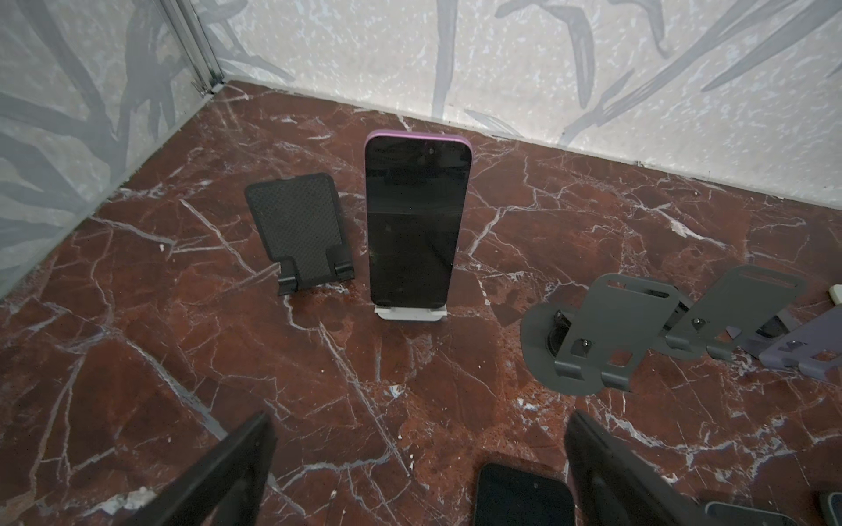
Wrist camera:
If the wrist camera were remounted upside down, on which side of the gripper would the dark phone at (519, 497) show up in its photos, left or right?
left

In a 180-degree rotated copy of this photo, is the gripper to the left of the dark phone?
no

